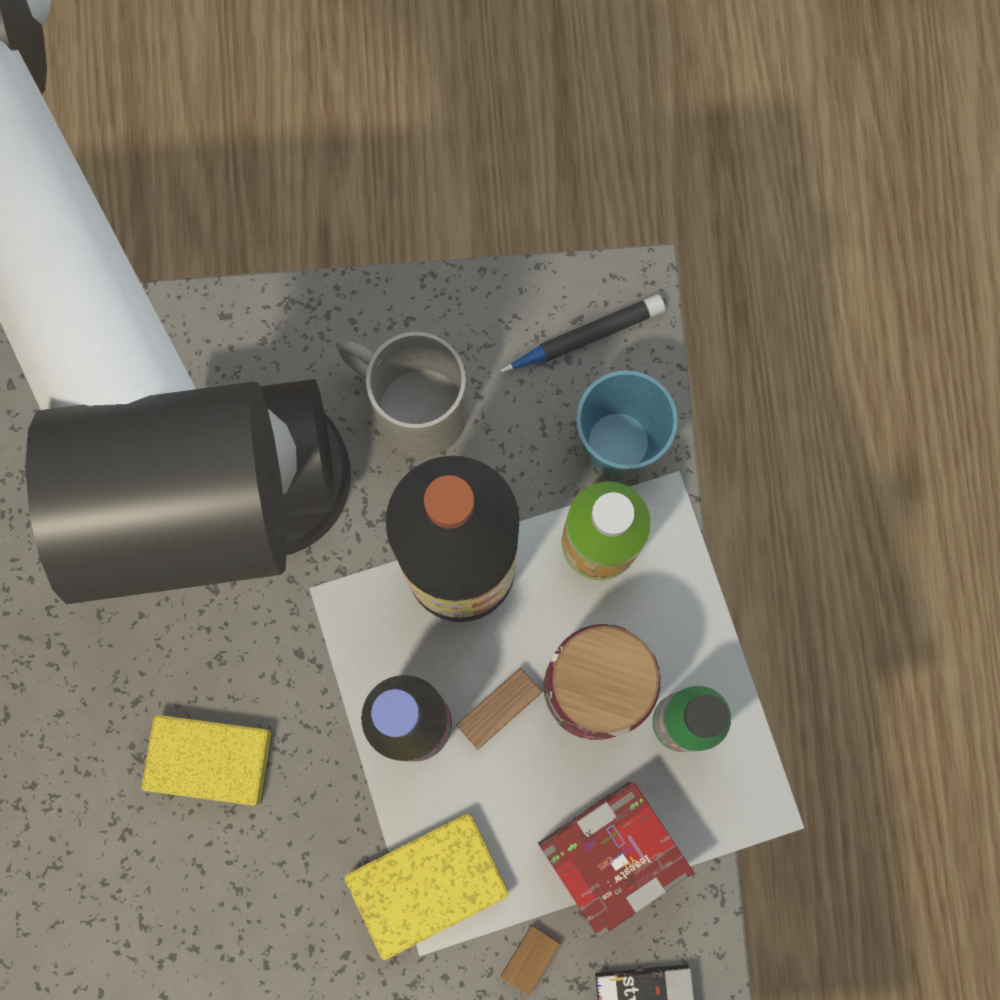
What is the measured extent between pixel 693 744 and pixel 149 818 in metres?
0.43

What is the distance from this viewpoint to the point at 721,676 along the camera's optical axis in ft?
3.88

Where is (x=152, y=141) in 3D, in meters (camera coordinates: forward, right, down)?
(1.917, -0.450, -0.465)

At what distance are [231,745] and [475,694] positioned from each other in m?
0.20

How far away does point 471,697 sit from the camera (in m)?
1.18

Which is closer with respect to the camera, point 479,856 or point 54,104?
point 479,856

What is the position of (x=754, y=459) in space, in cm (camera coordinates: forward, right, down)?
(184.4, 31.7, -5.1)

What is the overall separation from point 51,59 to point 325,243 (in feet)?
1.45

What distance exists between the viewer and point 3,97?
0.85 m

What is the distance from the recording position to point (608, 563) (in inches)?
43.34

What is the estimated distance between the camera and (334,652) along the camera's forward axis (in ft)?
3.89

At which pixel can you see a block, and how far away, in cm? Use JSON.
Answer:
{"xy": [530, 960], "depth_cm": 113.3}

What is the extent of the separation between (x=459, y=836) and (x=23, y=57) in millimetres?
633

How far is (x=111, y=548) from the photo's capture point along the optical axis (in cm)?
72.4

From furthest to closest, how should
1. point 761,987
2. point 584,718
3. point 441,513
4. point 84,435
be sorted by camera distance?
point 761,987, point 584,718, point 441,513, point 84,435

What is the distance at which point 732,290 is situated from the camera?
188.3 cm

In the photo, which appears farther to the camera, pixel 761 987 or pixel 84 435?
pixel 761 987

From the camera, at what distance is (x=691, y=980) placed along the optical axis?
3.674ft
